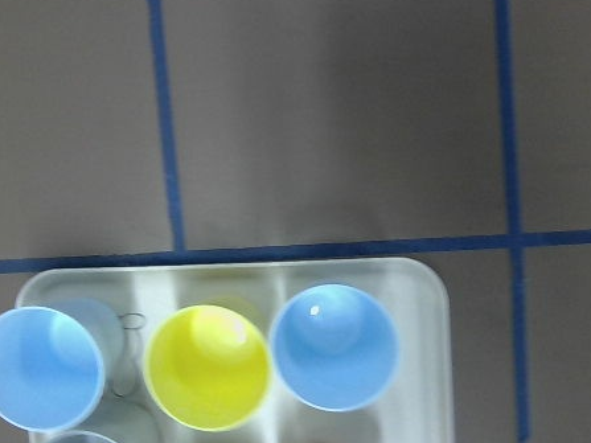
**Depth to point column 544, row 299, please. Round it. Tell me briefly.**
That's 44 centimetres.

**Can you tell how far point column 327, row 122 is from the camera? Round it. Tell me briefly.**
Close to 44 centimetres.

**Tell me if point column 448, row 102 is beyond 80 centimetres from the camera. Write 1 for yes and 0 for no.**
0

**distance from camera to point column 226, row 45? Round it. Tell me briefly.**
The depth is 43 centimetres.

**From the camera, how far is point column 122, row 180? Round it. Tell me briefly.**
Close to 44 centimetres.

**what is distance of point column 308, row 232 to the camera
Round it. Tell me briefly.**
Maybe 44 centimetres.

